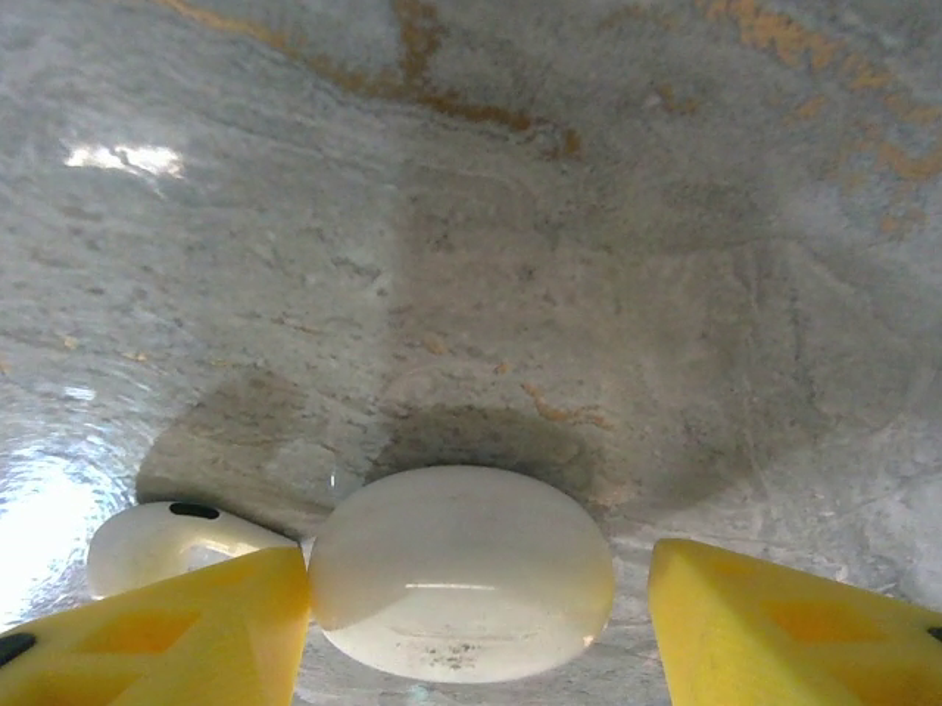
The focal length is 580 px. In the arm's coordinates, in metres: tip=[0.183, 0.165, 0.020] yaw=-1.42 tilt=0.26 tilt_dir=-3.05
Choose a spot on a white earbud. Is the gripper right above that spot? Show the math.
White earbud: pixel (142, 547)
Where the gripper would land: (479, 570)
Error right in the picture ~ -0.055 m
Error up in the picture ~ 0.004 m
Picture right, in the arm's axes = (cos(yaw), sin(yaw)) = (cos(-1.42), sin(-1.42)) = (0.150, -0.989)
Picture up, in the arm's axes = (-sin(yaw), cos(yaw)) = (0.989, 0.150)
Move = error right * picture right + error up * picture up = -0.055 * (0.150, -0.989) + 0.004 * (0.989, 0.150) = (-0.004, 0.055) m
Goal = tip + move = (0.183, 0.165) + (-0.004, 0.055) = (0.179, 0.220) m
Length of the move = sqrt((-0.004)**2 + 0.055**2) = 0.055 m
Lined up (within 0.02 m)? 0.055 >= 0.02, so no
